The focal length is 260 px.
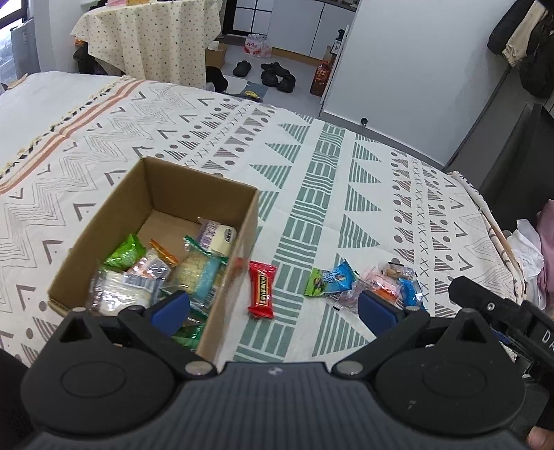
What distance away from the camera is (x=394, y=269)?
1.135 feet

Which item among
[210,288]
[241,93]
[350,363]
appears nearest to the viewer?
[350,363]

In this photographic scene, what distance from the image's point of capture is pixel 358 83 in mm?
1256

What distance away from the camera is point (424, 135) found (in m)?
1.334

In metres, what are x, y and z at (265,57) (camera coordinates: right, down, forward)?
(-0.087, -1.660, 2.069)

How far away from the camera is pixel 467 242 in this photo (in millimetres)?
427

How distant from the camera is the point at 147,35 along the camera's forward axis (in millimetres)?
583

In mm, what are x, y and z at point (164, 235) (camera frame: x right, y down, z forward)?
(-144, 7, 317)

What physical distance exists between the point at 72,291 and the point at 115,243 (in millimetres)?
83

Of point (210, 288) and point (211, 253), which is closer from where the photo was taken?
point (210, 288)

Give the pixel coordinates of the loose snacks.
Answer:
[364,286]

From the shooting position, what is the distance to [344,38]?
116.1 centimetres

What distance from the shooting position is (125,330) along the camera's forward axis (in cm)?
7.6

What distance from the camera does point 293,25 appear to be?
1938 millimetres

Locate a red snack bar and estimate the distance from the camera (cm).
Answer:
[262,290], 29.2 cm

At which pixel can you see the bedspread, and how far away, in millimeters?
[346,194], 446 millimeters

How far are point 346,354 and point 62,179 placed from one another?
53.7 cm

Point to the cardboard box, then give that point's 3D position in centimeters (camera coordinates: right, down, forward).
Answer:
[204,187], at (-8.0, -4.9, 28.5)

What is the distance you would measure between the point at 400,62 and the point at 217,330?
1.513 m

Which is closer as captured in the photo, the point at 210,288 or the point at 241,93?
the point at 210,288

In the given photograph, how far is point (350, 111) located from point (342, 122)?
91 millimetres
